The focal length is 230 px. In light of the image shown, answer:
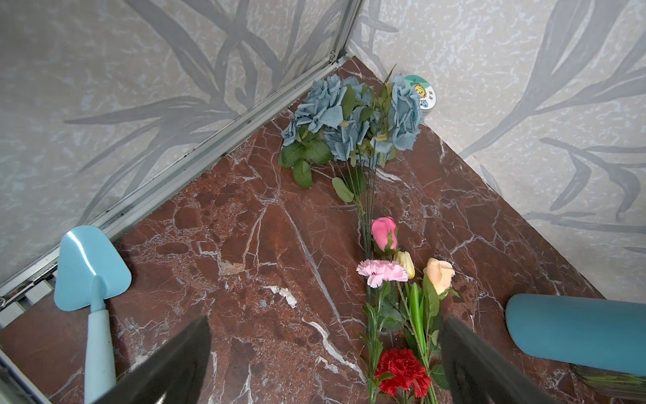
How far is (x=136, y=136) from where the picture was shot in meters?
0.317

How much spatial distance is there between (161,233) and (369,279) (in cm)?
30.1

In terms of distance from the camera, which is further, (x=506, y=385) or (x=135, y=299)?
(x=135, y=299)

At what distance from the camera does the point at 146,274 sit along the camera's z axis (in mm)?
310

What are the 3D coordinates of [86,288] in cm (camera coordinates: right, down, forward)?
(-28.3, 9.7, 28.2)

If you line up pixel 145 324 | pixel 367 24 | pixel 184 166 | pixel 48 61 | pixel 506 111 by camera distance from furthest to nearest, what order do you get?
pixel 367 24 → pixel 506 111 → pixel 184 166 → pixel 145 324 → pixel 48 61

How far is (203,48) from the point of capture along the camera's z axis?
306 mm

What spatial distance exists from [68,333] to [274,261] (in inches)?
9.60

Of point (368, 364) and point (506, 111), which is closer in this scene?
point (368, 364)

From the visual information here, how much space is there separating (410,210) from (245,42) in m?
0.395

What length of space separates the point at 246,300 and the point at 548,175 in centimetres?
62.2

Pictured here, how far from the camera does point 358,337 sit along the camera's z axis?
36.2 cm

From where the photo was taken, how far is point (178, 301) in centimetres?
31.1

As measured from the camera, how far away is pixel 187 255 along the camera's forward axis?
0.330 metres

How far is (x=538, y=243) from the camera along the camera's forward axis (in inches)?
20.95

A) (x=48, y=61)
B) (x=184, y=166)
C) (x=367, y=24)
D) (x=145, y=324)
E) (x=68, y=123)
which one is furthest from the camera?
(x=367, y=24)

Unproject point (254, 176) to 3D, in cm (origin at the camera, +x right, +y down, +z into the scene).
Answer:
(-11.5, -4.0, 39.2)

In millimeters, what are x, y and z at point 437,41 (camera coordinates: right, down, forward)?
(224, -294, 450)

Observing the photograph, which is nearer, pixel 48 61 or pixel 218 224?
pixel 48 61

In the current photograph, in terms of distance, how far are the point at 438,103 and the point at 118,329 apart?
66.7 centimetres

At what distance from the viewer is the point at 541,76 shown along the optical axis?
1.283 feet

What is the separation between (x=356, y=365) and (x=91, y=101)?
450mm

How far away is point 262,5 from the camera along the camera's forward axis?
332mm
